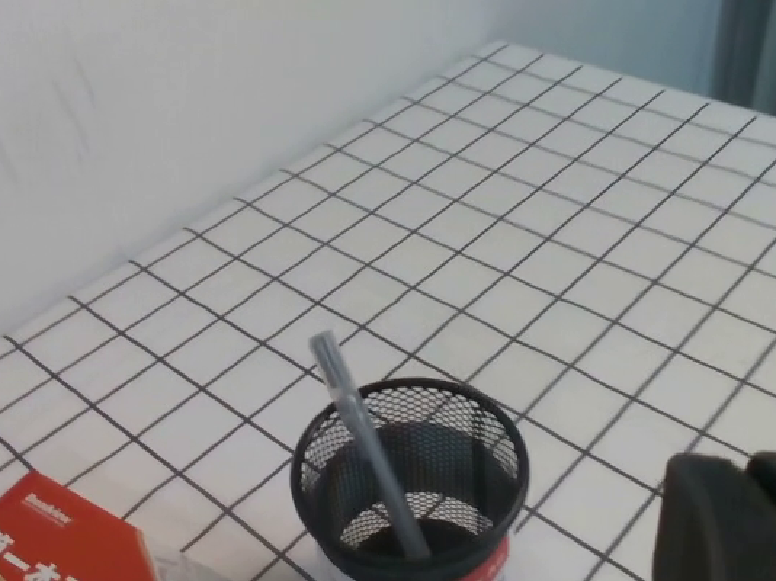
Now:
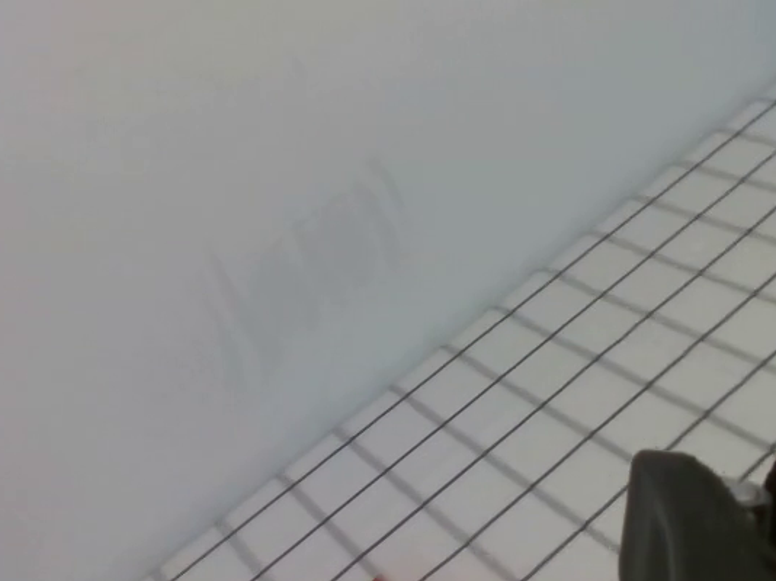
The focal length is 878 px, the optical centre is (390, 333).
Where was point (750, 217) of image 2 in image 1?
[417, 173]
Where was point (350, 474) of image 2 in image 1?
[19, 376]
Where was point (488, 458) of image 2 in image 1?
[164, 363]
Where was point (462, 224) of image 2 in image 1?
[155, 140]
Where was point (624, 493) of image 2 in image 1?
[286, 393]
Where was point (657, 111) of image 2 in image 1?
[347, 68]
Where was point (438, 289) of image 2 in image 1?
[126, 202]
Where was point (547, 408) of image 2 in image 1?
[224, 322]
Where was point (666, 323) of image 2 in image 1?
[338, 254]
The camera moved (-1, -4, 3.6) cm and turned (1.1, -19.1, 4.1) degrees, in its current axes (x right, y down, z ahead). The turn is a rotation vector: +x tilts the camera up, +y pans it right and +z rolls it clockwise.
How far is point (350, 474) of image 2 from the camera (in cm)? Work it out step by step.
Match in image 1: (19, 376)
Lens distortion: small
Without the rotation = (19, 376) rotated by (-1.1, 19.1, -4.1) degrees = (335, 404)
Parallax in y = 404 − 474 = -70 px
Pixels from centre = 404 − 333 = 71 px
Depth = (focal length × move down − pixels from centre × move ahead) ÷ parallax = (878 × (-4) − 71 × 3.6) ÷ (-70) = (-3512 − 255.6) ÷ (-70) = -3767.6 ÷ (-70) = 53.8 cm
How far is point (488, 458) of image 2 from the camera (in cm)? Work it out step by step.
Match in image 1: (164, 363)
Lens distortion: small
Without the rotation = (164, 363) rotated by (-1.1, 19.1, -4.1) degrees = (465, 384)
Parallax in y = 384 − 458 = -74 px
Pixels from centre = 384 − 333 = 51 px
Depth = (focal length × move down − pixels from centre × move ahead) ÷ parallax = (878 × (-4) − 51 × 3.6) ÷ (-74) = (-3512 − 183.6) ÷ (-74) = -3695.6 ÷ (-74) = 49.9 cm
